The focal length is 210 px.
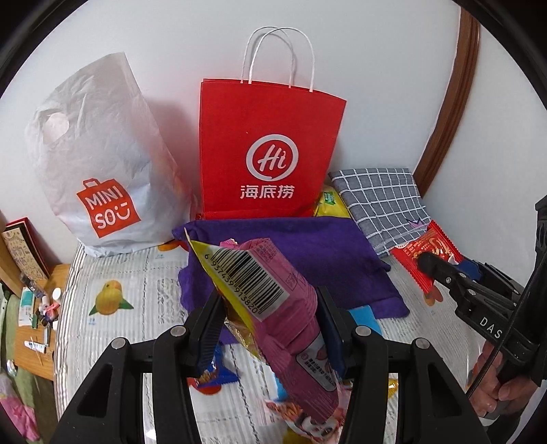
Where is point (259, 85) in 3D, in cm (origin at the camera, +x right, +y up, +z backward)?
(-1.4, 20.3, -22.8)

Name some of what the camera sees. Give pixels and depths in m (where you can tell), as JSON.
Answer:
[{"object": "purple towel", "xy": [308, 249], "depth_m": 0.395}, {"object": "wooden side table", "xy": [34, 360]}, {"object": "red paper bag", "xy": [267, 154], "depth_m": 0.307}, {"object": "pink snack packet", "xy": [274, 301], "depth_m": 0.084}, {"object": "white MINISO plastic bag", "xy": [99, 171], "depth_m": 0.197}]

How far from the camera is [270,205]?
0.386 m

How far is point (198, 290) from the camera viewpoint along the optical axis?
27.9cm

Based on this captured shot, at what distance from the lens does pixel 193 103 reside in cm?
30.2

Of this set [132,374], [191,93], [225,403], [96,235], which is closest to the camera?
[132,374]

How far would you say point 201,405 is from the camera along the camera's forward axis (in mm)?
184

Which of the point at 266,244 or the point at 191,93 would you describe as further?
the point at 191,93

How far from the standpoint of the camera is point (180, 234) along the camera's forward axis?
33.6cm

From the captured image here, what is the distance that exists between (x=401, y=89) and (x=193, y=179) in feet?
1.830

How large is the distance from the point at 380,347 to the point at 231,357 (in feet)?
0.765

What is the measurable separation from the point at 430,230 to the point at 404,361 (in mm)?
166

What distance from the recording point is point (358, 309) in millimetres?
256

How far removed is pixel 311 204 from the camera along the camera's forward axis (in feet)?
1.363

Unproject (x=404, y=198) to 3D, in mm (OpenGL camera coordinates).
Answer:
(400, 114, -521)

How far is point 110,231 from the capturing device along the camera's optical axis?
0.875 feet

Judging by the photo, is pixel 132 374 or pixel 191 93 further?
pixel 191 93

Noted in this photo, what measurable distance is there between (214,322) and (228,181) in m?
0.279
